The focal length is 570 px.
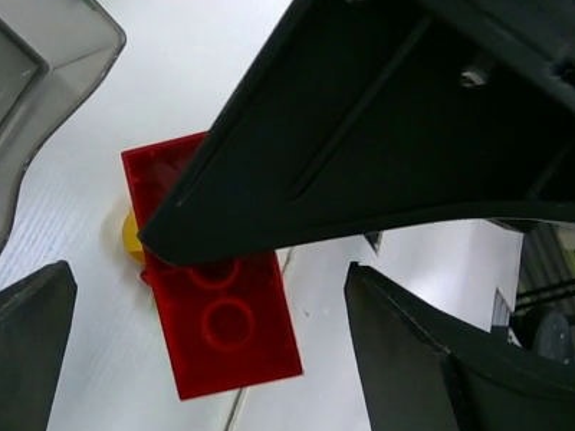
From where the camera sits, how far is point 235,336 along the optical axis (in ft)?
0.45

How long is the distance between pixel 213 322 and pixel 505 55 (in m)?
0.09

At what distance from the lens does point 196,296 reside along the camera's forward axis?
5.41 inches

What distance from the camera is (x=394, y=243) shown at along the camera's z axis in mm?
662

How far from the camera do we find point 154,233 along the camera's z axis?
0.425 ft

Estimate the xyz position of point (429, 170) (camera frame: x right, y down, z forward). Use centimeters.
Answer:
(3.0, -1.0, 12.5)

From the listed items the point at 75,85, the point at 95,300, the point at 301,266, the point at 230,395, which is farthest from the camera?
the point at 301,266

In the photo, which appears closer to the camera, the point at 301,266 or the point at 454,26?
the point at 454,26

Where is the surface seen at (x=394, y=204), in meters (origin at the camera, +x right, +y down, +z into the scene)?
(0.023, -0.002, 0.126)

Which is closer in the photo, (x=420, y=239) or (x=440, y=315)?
(x=440, y=315)

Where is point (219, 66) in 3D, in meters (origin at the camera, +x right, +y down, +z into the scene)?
(-0.055, -0.118, 0.443)

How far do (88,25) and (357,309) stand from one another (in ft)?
0.72

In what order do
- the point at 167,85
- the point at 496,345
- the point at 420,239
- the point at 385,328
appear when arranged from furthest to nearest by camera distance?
1. the point at 420,239
2. the point at 167,85
3. the point at 385,328
4. the point at 496,345

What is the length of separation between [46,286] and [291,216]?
59mm

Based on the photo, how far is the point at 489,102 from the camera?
4.81 inches

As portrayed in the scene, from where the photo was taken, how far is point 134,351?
0.35 metres

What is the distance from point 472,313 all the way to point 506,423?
2.723ft

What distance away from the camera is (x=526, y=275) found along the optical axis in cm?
396.8

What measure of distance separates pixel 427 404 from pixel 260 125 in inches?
2.61

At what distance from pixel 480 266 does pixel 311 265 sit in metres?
0.47

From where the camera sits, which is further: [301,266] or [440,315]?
[301,266]

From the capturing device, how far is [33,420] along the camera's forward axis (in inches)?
4.61

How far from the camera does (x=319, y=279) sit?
0.53 metres
